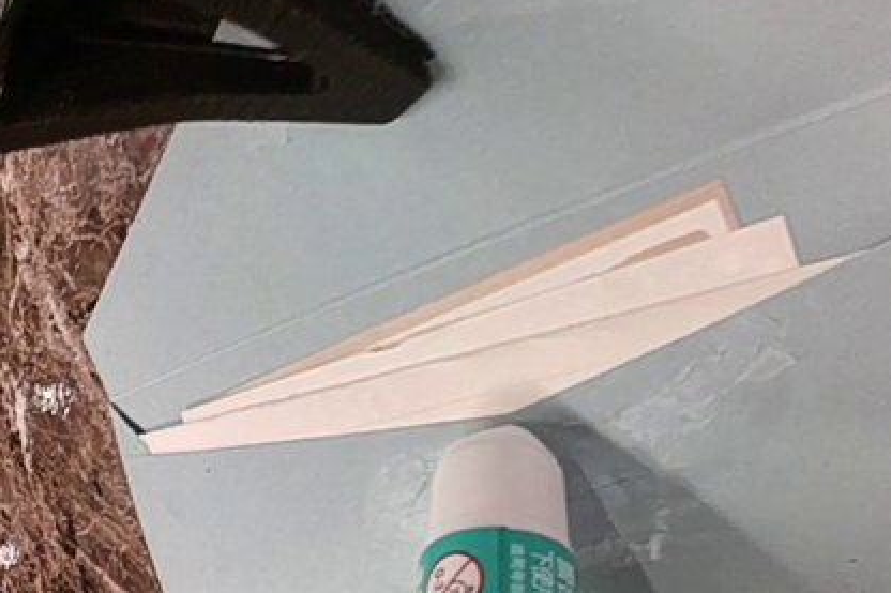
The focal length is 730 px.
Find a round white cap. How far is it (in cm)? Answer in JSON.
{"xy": [500, 478], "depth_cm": 10.5}
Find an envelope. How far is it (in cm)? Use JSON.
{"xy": [885, 510], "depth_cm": 9.7}
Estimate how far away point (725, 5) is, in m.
0.10
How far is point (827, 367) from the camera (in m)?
0.10
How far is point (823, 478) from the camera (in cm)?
10.1
